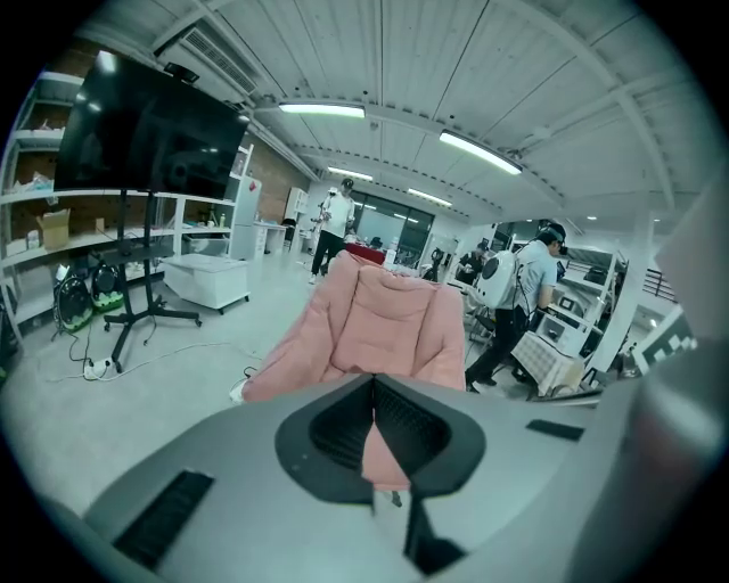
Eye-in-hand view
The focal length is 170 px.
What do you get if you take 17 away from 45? Taking 17 away from 45 leaves 28.
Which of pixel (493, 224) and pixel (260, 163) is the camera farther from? pixel (493, 224)
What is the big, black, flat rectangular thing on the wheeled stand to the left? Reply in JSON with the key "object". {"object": "display screen"}
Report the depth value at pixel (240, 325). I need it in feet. around 4.2 ft
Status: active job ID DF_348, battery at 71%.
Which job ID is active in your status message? Job ID DF_348.
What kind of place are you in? I'm in an indoor workshop or lab-like room with shelves, equipment and strip lights on the ceiling.
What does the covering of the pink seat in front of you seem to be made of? It seems to be made of soft, padded fabric.
